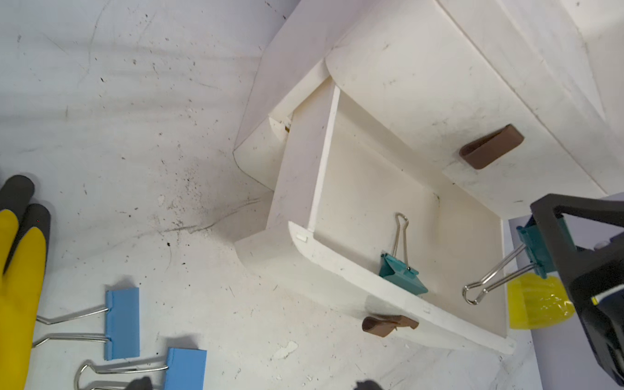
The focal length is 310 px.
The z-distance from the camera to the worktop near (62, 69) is 259 mm.
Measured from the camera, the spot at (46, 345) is 192 mm away.
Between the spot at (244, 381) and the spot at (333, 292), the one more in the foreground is the spot at (333, 292).
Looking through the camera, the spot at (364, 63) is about 232 mm away.
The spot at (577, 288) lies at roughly 190 mm from the camera.
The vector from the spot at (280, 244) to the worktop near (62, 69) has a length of 258 mm.
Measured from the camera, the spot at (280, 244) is 196 mm away.
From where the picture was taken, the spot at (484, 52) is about 214 mm away.
